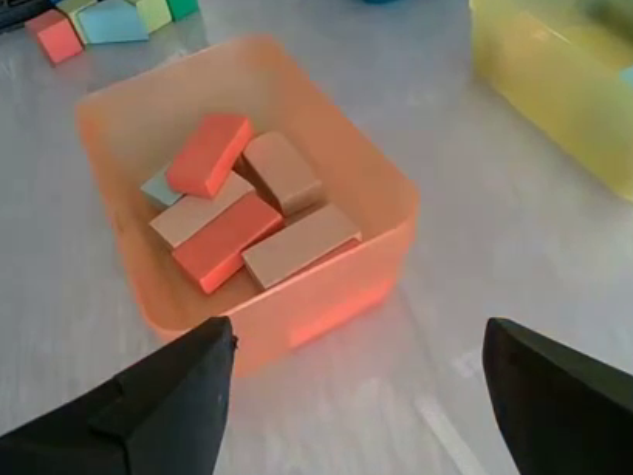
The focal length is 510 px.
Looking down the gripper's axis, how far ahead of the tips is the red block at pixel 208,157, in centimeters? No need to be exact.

21 centimeters.

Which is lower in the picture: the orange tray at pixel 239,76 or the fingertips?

The fingertips.

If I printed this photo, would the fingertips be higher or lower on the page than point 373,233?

Lower.

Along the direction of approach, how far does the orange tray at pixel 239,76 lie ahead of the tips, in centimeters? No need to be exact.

25 centimeters.

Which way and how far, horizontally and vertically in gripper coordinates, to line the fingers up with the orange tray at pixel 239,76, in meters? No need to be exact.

0.06 meters to the left and 0.05 meters up.

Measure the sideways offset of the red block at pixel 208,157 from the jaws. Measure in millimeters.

72 millimeters to the left.

